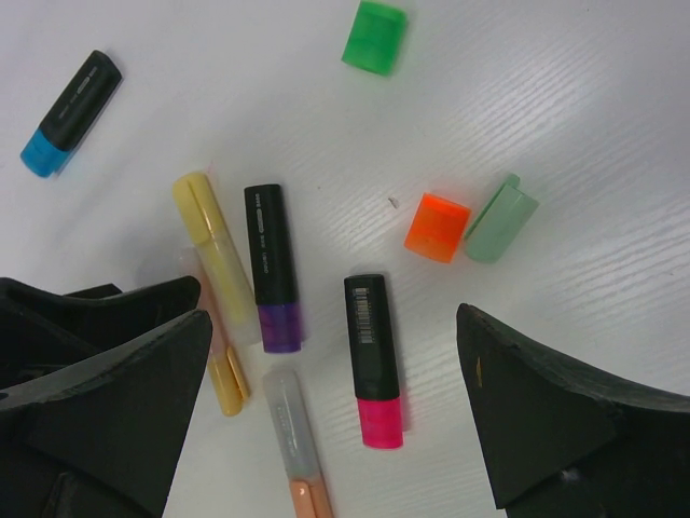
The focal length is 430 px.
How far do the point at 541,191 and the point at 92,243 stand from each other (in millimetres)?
314

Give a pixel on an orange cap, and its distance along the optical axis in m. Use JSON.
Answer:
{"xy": [311, 499], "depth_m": 0.281}

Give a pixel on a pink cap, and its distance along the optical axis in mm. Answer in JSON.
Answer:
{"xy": [380, 422], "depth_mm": 249}

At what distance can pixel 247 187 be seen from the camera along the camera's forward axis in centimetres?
25.8

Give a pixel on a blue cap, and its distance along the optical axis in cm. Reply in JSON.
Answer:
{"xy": [42, 157], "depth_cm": 30.6}

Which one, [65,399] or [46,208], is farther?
[46,208]

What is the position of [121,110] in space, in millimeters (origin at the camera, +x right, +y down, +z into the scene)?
(-155, -104, 291)

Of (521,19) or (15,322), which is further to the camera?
(521,19)

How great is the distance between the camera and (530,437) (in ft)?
0.297

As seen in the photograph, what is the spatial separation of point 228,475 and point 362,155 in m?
0.256

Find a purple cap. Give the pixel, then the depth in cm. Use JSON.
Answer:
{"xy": [281, 327], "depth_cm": 26.2}

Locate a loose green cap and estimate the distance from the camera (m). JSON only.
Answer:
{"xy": [374, 37], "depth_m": 0.214}

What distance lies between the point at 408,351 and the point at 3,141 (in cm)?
35.4

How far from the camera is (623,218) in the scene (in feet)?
0.659

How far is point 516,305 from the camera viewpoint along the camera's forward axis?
225mm

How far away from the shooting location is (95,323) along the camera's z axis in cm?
19.9

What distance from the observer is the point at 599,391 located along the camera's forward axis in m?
0.075

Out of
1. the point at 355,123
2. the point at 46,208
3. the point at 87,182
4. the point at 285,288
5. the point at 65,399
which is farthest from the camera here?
the point at 46,208

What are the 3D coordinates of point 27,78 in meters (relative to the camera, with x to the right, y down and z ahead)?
(-0.239, -0.137, 0.315)

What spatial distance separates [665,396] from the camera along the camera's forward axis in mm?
73

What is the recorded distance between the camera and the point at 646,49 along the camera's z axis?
0.610 ft

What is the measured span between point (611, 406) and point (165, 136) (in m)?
0.291
